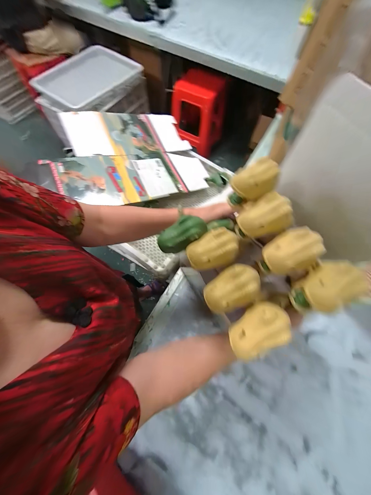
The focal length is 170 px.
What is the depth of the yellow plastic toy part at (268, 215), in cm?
21.9
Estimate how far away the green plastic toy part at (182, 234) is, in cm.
24.4
